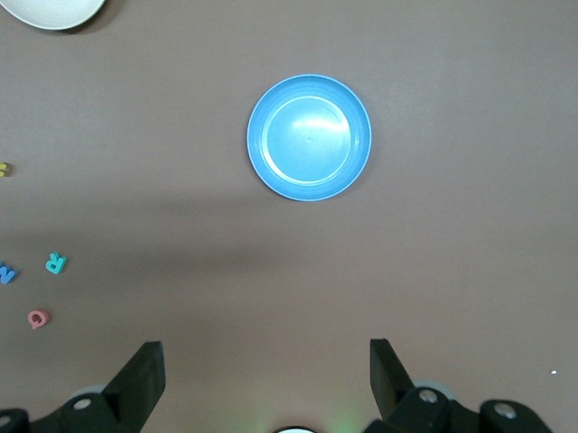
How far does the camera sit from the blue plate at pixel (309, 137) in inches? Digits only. 22.5
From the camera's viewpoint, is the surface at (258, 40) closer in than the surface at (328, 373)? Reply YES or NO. YES
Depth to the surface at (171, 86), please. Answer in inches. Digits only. 22.2
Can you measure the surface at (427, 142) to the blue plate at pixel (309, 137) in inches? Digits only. 7.7
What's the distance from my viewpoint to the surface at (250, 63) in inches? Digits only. 21.9
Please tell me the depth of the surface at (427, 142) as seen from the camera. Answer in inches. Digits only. 22.6
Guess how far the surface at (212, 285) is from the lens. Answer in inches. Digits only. 24.8
